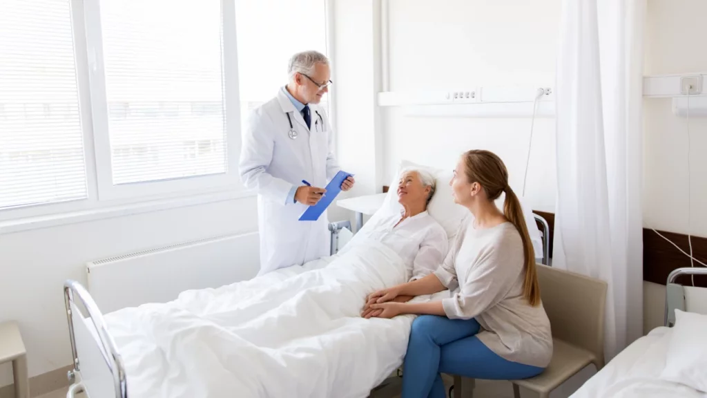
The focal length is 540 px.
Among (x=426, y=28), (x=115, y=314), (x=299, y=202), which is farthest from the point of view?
(x=426, y=28)

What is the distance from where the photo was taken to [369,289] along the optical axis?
7.43 feet

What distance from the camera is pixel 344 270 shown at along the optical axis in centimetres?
242

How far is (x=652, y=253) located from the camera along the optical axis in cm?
231

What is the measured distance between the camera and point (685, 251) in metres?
2.21

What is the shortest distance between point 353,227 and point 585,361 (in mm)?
2267

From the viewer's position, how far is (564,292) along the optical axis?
2.20 metres

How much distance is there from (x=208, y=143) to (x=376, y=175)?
114 cm

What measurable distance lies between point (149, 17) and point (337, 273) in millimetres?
1869

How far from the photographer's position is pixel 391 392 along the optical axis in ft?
9.09

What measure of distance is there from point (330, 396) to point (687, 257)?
1.55m

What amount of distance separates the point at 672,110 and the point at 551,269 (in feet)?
2.65

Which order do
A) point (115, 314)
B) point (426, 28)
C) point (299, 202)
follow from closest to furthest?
point (115, 314)
point (299, 202)
point (426, 28)

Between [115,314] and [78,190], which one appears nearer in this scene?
[115,314]

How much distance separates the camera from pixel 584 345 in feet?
7.04

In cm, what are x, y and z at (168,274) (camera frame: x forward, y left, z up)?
(309, 106, -43)

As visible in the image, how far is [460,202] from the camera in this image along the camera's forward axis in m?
2.12

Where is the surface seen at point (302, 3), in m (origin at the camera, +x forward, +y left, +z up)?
(3.76, 0.36, 1.36)

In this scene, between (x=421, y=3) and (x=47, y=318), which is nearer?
(x=47, y=318)

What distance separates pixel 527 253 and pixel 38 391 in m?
2.56

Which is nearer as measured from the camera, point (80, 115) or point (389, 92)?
point (80, 115)

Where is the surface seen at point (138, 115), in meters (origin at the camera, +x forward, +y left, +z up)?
(3.09, 1.23, 0.48)

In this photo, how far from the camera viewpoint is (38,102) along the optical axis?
276 cm
